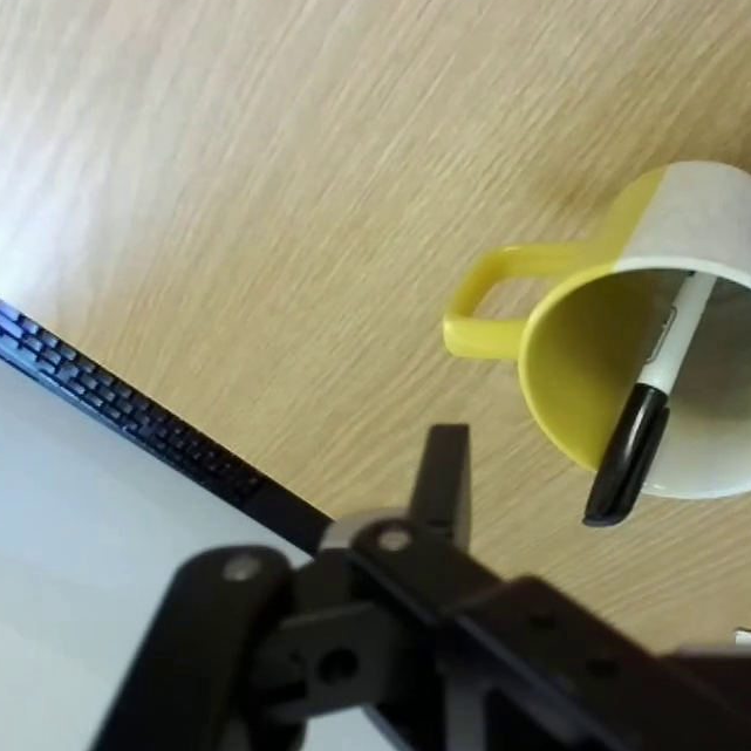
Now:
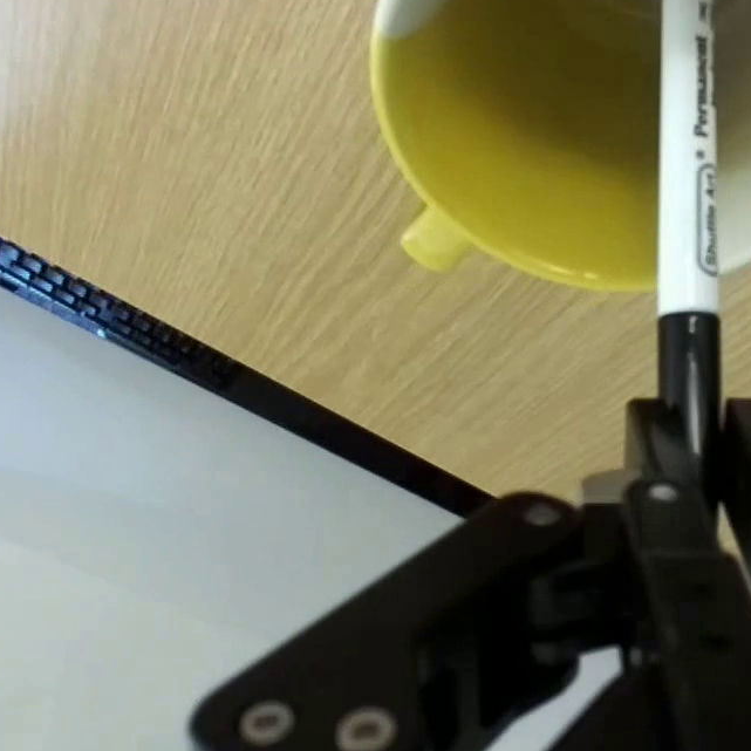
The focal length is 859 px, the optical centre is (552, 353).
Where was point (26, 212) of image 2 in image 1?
[136, 355]
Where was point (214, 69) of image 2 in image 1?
[318, 268]
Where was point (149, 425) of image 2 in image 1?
[179, 536]
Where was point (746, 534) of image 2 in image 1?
on the gripper
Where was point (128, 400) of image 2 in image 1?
[164, 512]
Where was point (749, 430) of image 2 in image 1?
on the gripper
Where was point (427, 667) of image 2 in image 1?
on the gripper
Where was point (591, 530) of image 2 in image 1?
on the gripper
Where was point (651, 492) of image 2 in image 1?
on the gripper
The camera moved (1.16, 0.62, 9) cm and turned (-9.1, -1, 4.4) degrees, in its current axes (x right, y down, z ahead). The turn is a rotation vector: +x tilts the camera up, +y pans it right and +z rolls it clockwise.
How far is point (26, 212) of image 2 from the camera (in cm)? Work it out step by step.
Match in image 1: (136, 355)
Lens distortion: small
Without the rotation = (136, 355) rotated by (9.1, 1, -4.4) degrees = (147, 250)
Shift in x = 147 - 26 = 121 px
Pixels from centre = 147 - 552 = -405 px
Depth = (focal length · move right - pixels from centre · move ahead) / shift = (859 · 1.16 - (-405) · 9) / 121 = (996.44 - (-3645)) / 121 = 4641.44 / 121 = 38.4 cm
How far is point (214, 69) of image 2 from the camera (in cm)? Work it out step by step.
Match in image 1: (318, 268)
Lens distortion: small
Without the rotation = (318, 268) rotated by (9.1, 1, -4.4) degrees = (317, 146)
Shift in x = 317 - 214 = 103 px
Pixels from centre = 317 - 552 = -235 px
Depth = (focal length · move right - pixels from centre · move ahead) / shift = (859 · 1.16 - (-235) · 9) / 103 = (996.44 - (-2115)) / 103 = 3111.44 / 103 = 30.2 cm
